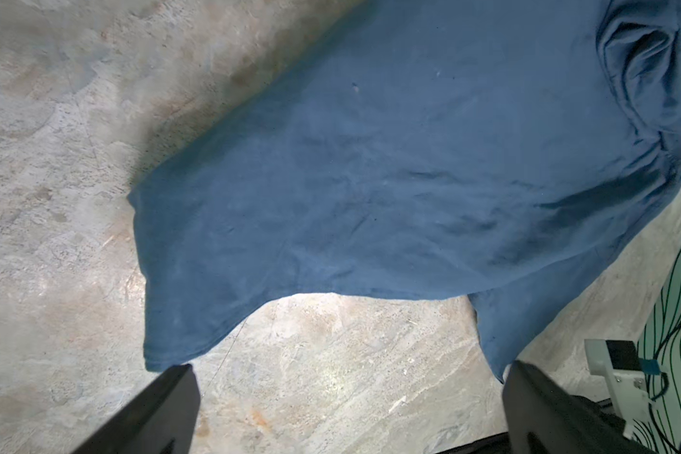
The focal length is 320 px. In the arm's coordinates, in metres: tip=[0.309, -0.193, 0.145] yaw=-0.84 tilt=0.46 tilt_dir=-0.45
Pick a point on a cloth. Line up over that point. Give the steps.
Cloth: pixel (465, 151)
Going straight down, the gripper lands at: (269, 225)
Gap right in the picture: about 0.153 m
Gap up in the picture: about 0.032 m
Picture right, in the arm's axes = (cos(yaw), sin(yaw)) = (cos(-0.84), sin(-0.84)) = (0.667, -0.745)
Picture up, in the arm's axes = (-sin(yaw), cos(yaw)) = (0.745, 0.667)
Move = gap right * picture right + gap up * picture up = 0.153 * (0.667, -0.745) + 0.032 * (0.745, 0.667) = (0.126, -0.093) m
Target = tip + move = (0.309, -0.193) + (0.126, -0.093) = (0.435, -0.286) m
Distance to move = sqrt(0.126^2 + (-0.093)^2) = 0.157 m
Lined up already (within 0.02 m)? 0.157 >= 0.02, so no
